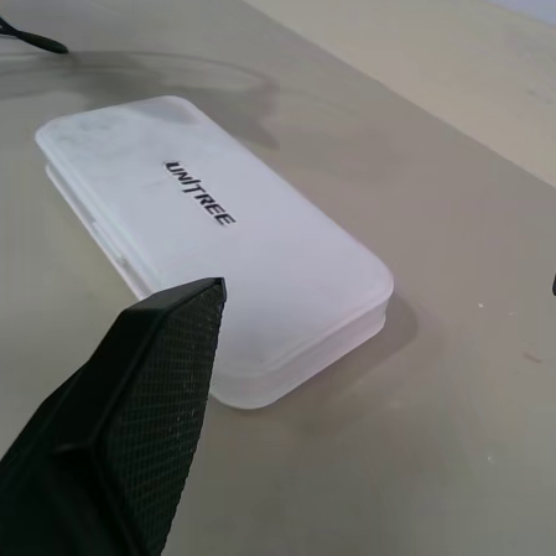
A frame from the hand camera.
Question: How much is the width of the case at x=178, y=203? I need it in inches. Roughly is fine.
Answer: 3

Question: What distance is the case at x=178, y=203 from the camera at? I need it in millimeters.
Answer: 221

